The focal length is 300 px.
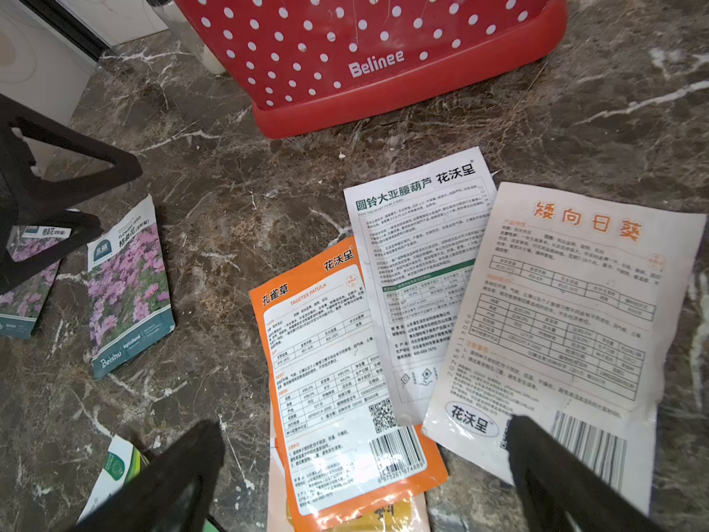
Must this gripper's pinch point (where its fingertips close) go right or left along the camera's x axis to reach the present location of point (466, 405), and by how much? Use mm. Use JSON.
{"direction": "right", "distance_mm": 65}

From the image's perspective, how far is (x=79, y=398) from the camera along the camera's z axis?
0.33 metres

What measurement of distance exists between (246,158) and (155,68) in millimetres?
296

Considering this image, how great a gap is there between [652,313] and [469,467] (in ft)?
0.44

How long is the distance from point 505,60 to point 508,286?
0.527ft

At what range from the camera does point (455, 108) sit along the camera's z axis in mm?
253

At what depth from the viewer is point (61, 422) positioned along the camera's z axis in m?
0.33

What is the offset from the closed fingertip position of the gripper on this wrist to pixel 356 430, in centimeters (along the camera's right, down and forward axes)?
(-0.1, 5.3, 10.4)

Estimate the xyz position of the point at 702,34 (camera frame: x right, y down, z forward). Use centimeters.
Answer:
(24.0, -14.8, 19.6)

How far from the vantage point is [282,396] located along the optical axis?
8.93 inches

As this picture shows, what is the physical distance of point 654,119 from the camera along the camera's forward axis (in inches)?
7.61

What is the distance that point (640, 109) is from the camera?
0.20 m

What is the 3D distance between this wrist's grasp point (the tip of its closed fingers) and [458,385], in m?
0.11

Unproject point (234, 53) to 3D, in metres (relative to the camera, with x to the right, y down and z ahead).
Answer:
(-0.092, -0.152, 0.230)

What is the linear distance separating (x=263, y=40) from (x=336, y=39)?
5.3 centimetres

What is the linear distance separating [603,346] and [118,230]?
1.600ft

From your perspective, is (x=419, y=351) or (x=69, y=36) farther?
(x=69, y=36)

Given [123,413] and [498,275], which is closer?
[498,275]

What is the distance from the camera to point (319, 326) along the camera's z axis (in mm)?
232

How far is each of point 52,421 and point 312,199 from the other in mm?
365

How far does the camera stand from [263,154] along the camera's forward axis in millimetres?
326

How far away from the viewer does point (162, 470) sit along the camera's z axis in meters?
0.07

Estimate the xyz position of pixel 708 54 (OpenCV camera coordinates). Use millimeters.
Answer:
(239, -132, 191)

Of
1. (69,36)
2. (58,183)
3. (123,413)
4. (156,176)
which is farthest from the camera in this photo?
(69,36)

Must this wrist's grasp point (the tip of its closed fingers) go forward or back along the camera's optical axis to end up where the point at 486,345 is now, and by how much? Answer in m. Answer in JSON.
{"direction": "forward", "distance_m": 0.089}

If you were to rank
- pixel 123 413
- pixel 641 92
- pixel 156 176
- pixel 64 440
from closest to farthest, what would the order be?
pixel 641 92
pixel 123 413
pixel 64 440
pixel 156 176
